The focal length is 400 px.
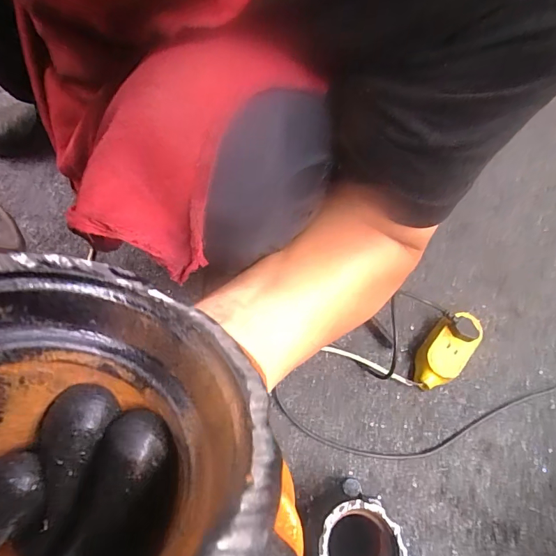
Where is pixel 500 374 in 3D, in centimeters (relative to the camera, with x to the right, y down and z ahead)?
(32.7, 14.2, 60.1)

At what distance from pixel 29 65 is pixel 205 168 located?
1.265 feet

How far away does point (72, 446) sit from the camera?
0.11m

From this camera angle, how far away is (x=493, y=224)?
28.74 inches

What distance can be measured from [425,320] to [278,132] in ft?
1.58

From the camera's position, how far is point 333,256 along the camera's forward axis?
0.27 metres

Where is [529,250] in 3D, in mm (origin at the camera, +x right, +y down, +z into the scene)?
(450, -50, 726)

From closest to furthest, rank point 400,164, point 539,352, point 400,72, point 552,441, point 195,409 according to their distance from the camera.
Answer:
point 195,409
point 400,72
point 400,164
point 552,441
point 539,352

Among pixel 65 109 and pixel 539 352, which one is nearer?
pixel 65 109

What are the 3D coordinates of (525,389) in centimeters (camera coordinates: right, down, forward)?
(36.1, 16.2, 59.7)

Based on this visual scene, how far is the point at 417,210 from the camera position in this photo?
0.890 ft

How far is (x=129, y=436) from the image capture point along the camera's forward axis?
0.354 ft

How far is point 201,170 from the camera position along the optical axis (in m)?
0.20

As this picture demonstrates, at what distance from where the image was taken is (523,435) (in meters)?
0.56

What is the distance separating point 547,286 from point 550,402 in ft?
0.67

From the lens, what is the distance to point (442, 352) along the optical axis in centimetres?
57.6

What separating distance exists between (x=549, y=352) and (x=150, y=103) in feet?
2.23

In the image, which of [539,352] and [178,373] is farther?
[539,352]

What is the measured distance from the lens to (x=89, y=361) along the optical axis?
4.39 inches

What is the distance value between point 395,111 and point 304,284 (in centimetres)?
11.2

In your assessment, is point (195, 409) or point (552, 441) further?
point (552, 441)

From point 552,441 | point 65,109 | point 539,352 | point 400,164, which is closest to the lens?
point 400,164

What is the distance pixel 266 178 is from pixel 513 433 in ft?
1.80
